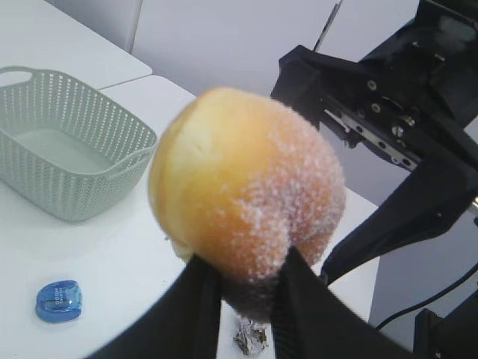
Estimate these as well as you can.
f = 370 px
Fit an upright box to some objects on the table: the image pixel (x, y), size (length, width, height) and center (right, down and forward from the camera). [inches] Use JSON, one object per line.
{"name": "blue plastic object", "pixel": [59, 301], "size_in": [1.5, 1.4, 0.8], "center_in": [-6.9, 4.8, 14.5]}

